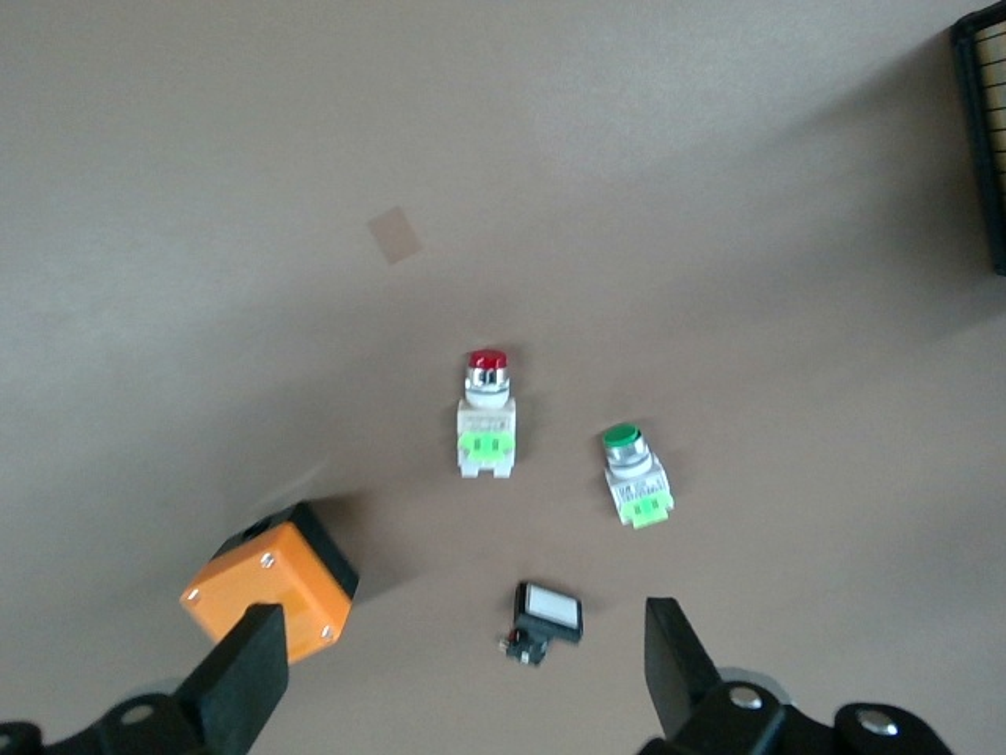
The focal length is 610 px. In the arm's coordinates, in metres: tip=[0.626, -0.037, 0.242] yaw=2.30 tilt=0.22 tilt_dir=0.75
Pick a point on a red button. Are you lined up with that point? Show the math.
Red button: at (488, 416)
Where the gripper would land: (489, 375)
Offset right in the picture ≈ -0.001 m
Offset up in the picture ≈ -0.026 m
Picture right, in the arm's axes = (cos(yaw), sin(yaw)) = (cos(2.30), sin(2.30)) = (-0.666, 0.746)
Picture up, in the arm's axes = (-sin(yaw), cos(yaw)) = (-0.746, -0.666)
Move = offset right * picture right + offset up * picture up = -0.001 * (-0.666, 0.746) + (-0.026) * (-0.746, -0.666) = (0.020, 0.017) m
New position = tip + move = (0.626, -0.037) + (0.020, 0.017) = (0.646, -0.020) m
Length of the move = sqrt(0.020^2 + 0.017^2) = 0.026 m
Lined up (within 0.02 m)? 0.026 >= 0.02, so no
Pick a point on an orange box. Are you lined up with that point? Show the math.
Orange box: at (272, 584)
Where the gripper would land: (489, 375)
Offset right in the picture ≈ -0.136 m
Offset up in the picture ≈ -0.120 m
Picture right, in the arm's axes = (cos(yaw), sin(yaw)) = (cos(2.30), sin(2.30)) = (-0.666, 0.746)
Picture up, in the arm's axes = (-sin(yaw), cos(yaw)) = (-0.746, -0.666)
Move = offset right * picture right + offset up * picture up = -0.136 * (-0.666, 0.746) + (-0.120) * (-0.746, -0.666) = (0.180, -0.022) m
New position = tip + move = (0.626, -0.037) + (0.180, -0.022) = (0.806, -0.059) m
Length of the move = sqrt(0.180^2 + (-0.022)^2) = 0.181 m
Lined up (within 0.02 m)? 0.181 >= 0.02, so no
